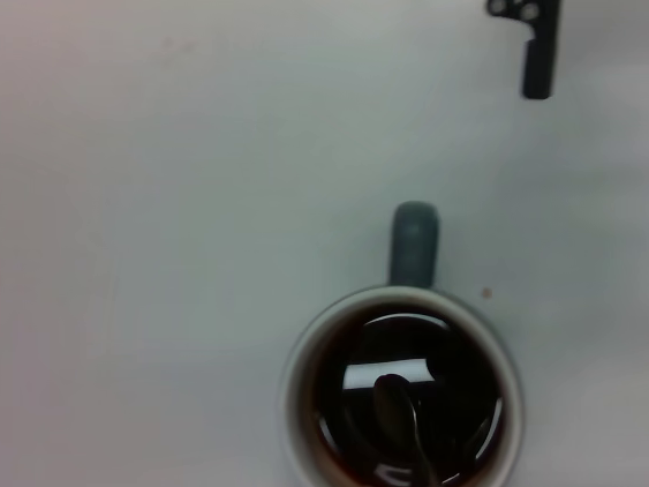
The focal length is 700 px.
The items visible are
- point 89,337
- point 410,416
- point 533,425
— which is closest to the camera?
point 410,416

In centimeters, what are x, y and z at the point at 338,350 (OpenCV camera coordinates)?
(0.5, 4.2, 27.3)

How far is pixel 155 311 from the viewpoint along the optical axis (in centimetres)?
34.6

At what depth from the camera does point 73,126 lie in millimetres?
370

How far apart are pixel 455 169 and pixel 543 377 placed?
0.102 meters

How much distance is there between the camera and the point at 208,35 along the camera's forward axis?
36.5 cm

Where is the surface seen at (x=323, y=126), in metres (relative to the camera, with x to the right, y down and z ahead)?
(-0.001, -0.058, 0.347)

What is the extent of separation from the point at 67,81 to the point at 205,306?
0.146 meters

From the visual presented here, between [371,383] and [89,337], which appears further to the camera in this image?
[89,337]

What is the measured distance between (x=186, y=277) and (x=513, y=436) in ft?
0.590

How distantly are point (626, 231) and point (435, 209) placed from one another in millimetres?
83

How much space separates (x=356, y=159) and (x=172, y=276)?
0.354 feet

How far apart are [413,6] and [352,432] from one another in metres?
0.207

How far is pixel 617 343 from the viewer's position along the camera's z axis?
0.309 meters

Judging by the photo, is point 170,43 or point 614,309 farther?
point 170,43

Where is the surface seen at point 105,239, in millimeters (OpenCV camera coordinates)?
(-112, -2, 357)

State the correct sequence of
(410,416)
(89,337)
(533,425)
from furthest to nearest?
(89,337), (533,425), (410,416)

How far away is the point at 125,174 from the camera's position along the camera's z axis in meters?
0.361

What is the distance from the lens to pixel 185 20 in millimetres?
369

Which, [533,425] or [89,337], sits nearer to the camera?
[533,425]

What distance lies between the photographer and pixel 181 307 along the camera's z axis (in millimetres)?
344

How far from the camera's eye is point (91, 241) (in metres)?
0.358

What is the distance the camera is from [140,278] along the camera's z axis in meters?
0.350
